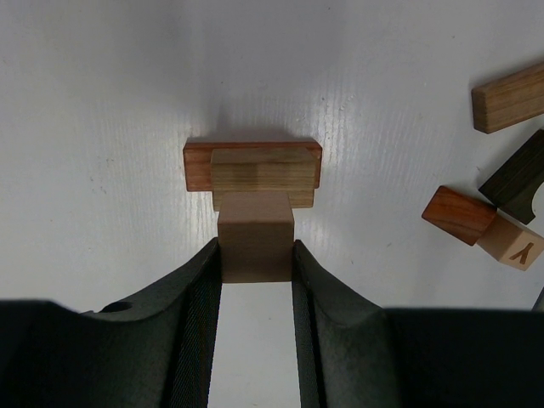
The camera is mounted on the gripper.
If the photo were cut vertically halfway between the tan wood block at (256, 223) and the small tan cube at (512, 244), would the small tan cube at (512, 244) be on the left or right piece?
[a] right [b] left
[a] right
Which way, right or left, should the view swing so the shot moves off the small tan cube at (512, 244) and onto the tan wood block at (256, 223)?
[a] left [b] right
[a] left
If the gripper always grabs whichever remaining object is closest to the camera, would it grab the small tan cube at (512, 244) earlier than the tan wood block at (256, 223)?
[a] yes [b] no
[b] no
